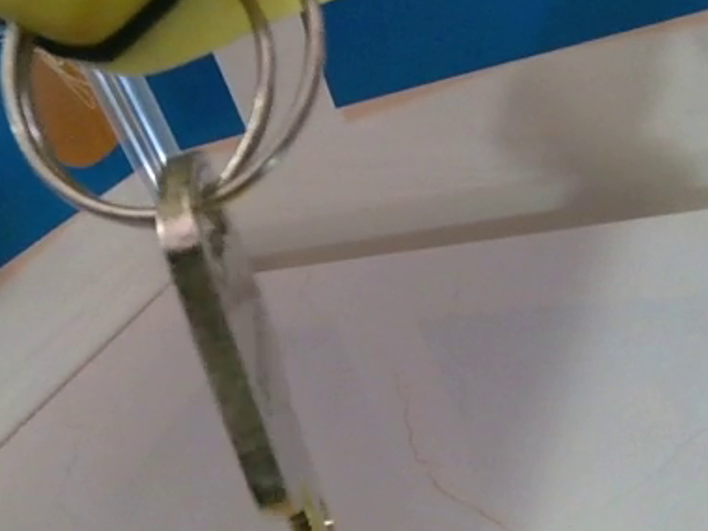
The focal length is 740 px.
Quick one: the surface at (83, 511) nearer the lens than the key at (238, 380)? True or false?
false
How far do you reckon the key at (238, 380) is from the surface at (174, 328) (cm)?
68.5 centimeters
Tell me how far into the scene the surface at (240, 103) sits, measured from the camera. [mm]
770 millimeters
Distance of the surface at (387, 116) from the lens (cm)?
70.7 centimeters
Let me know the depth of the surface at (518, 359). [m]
0.476 meters
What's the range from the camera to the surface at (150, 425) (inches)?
22.5 inches
